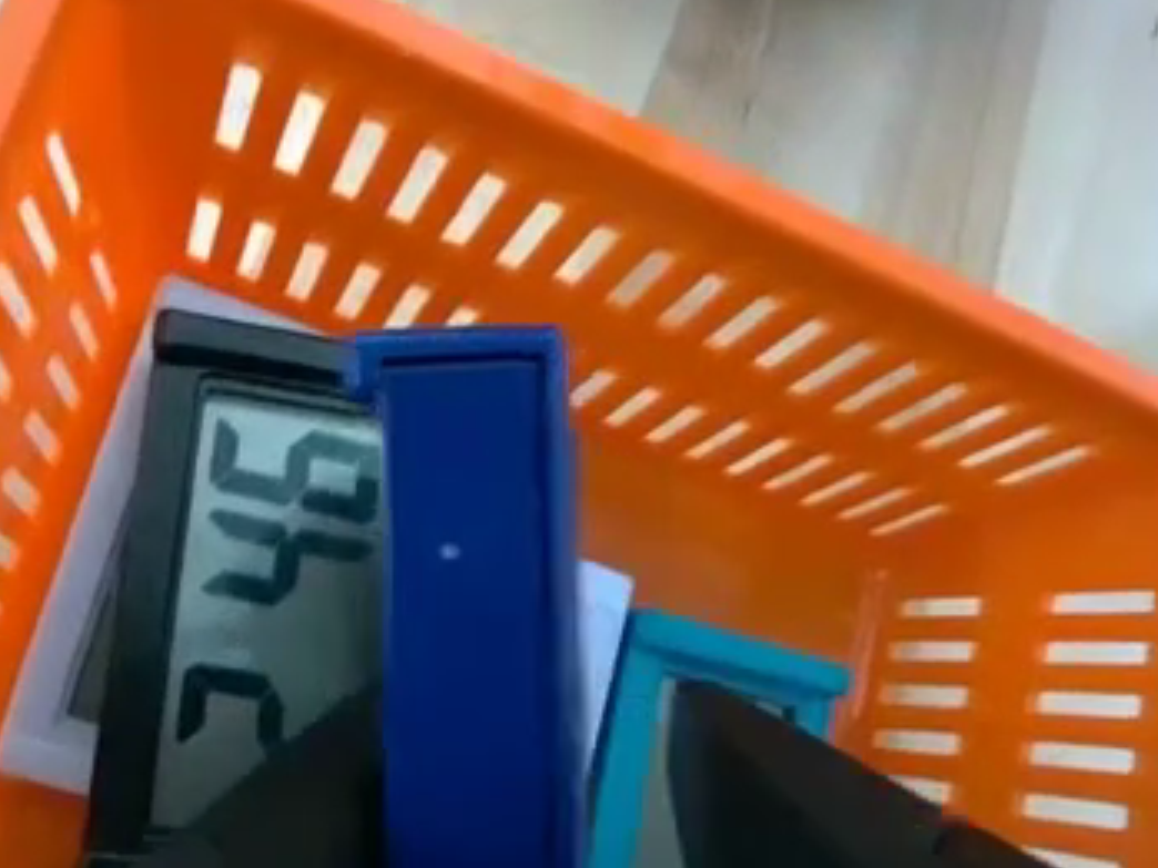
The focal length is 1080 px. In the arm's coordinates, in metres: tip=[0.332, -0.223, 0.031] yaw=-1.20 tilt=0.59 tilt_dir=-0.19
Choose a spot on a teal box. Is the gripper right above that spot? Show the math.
Teal box: pixel (627, 803)
Where the gripper would land: (425, 712)
Offset right in the picture ≈ 0.019 m
Offset up in the picture ≈ -0.011 m
Picture right, in the arm's axes = (cos(yaw), sin(yaw)) = (cos(-1.20), sin(-1.20)) = (0.362, -0.932)
Picture up, in the arm's axes = (-sin(yaw), cos(yaw)) = (0.932, 0.362)
Move = offset right · picture right + offset up · picture up = 0.019 · (0.362, -0.932) + (-0.011) · (0.932, 0.362) = (-0.003, -0.022) m
New position = tip + move = (0.332, -0.223) + (-0.003, -0.022) = (0.329, -0.245) m
Distance to move = √((-0.003)² + (-0.022)²) = 0.022 m
Lined up (within 0.02 m)? 0.022 ≥ 0.02, so no
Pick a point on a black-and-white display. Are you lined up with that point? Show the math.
Black-and-white display: pixel (231, 573)
Where the gripper would land: (425, 712)
Offset right in the picture ≈ -0.031 m
Offset up in the picture ≈ 0.015 m
Picture right, in the arm's axes = (cos(yaw), sin(yaw)) = (cos(-1.20), sin(-1.20)) = (0.362, -0.932)
Picture up, in the arm's axes = (-sin(yaw), cos(yaw)) = (0.932, 0.362)
Move = offset right · picture right + offset up · picture up = -0.031 · (0.362, -0.932) + 0.015 · (0.932, 0.362) = (0.003, 0.034) m
New position = tip + move = (0.332, -0.223) + (0.003, 0.034) = (0.335, -0.189) m
Distance to move = √(0.003² + 0.034²) = 0.034 m
Lined up (within 0.02 m)? 0.034 ≥ 0.02, so no
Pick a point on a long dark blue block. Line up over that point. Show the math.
Long dark blue block: pixel (477, 690)
Where the gripper would land: (425, 712)
Offset right in the picture ≈ -0.019 m (measured in the arm's xy plane; from this camera angle, the point appears right of the landing spot)
Offset up in the picture ≈ 0.003 m
Picture right, in the arm's axes = (cos(yaw), sin(yaw)) = (cos(-1.20), sin(-1.20)) = (0.362, -0.932)
Picture up, in the arm's axes = (-sin(yaw), cos(yaw)) = (0.932, 0.362)
Move = offset right · picture right + offset up · picture up = -0.019 · (0.362, -0.932) + 0.003 · (0.932, 0.362) = (-0.004, 0.019) m
New position = tip + move = (0.332, -0.223) + (-0.004, 0.019) = (0.328, -0.204) m
Distance to move = √((-0.004)² + 0.019²) = 0.019 m
Lined up already (within 0.02 m)? 0.019 < 0.02, so yes
